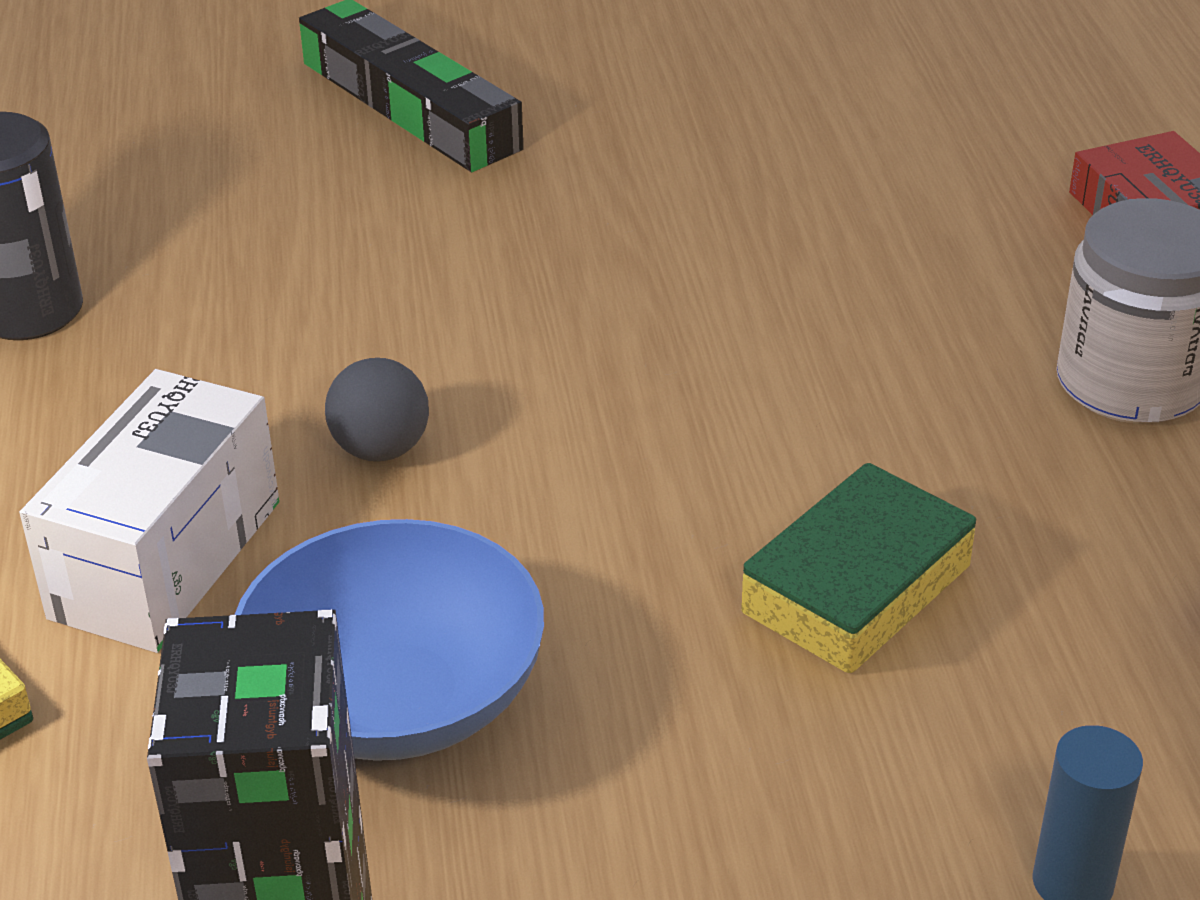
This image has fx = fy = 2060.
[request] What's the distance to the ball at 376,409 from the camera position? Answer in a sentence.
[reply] The distance from the camera to the ball at 376,409 is 43.2 inches.
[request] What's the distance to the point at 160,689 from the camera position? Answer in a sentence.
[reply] The distance from the camera to the point at 160,689 is 29.0 inches.
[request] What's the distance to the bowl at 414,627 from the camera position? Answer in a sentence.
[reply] The distance from the camera to the bowl at 414,627 is 40.4 inches.
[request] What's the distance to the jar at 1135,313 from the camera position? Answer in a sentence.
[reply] The distance from the camera to the jar at 1135,313 is 43.4 inches.
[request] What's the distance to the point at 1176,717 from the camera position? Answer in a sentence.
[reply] The distance from the camera to the point at 1176,717 is 38.6 inches.
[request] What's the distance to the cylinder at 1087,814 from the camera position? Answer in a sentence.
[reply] The distance from the camera to the cylinder at 1087,814 is 33.5 inches.
